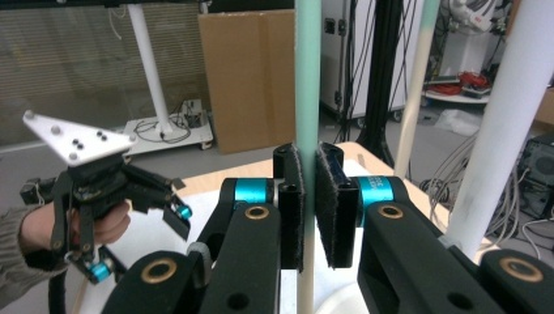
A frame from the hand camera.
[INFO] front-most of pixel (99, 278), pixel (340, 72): Pixel (99, 278)
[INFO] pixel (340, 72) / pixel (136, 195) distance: 2.01 m
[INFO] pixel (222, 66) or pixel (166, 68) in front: Pixel (222, 66)
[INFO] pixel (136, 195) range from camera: 0.31 m
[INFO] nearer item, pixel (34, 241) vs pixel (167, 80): Pixel (34, 241)
